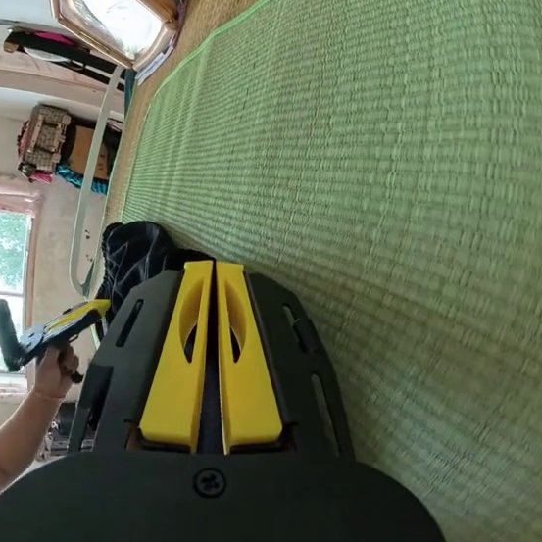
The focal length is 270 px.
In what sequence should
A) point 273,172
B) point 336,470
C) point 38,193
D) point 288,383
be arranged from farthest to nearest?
point 38,193 > point 273,172 > point 288,383 > point 336,470

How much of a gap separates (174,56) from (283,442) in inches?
21.78

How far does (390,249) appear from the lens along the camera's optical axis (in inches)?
4.39

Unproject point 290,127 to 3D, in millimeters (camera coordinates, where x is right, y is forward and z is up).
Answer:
(15, 163, 90)

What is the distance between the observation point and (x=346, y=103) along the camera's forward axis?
128 millimetres

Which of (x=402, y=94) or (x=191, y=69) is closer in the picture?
(x=402, y=94)

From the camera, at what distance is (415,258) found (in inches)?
4.03

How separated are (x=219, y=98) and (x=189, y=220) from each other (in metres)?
0.13

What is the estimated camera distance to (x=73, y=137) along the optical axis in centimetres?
138.0

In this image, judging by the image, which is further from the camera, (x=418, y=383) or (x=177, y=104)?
(x=177, y=104)

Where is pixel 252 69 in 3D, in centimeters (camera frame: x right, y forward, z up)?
(-0.8, 19.8, 17.1)

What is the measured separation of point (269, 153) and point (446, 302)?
14.1 cm

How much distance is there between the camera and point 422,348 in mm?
97

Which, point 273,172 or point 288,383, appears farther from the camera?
point 273,172

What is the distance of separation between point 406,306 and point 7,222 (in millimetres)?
2827

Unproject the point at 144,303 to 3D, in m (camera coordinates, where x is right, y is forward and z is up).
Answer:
(-0.043, 0.087, -0.011)

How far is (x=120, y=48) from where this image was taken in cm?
49.5

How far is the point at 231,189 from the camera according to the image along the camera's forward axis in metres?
0.21

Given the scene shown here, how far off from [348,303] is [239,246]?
9.7 centimetres

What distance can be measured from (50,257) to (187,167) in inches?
97.17

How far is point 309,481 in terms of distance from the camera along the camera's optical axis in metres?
0.05

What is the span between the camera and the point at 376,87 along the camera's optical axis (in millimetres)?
113

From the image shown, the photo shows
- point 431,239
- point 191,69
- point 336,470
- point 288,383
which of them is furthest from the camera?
point 191,69
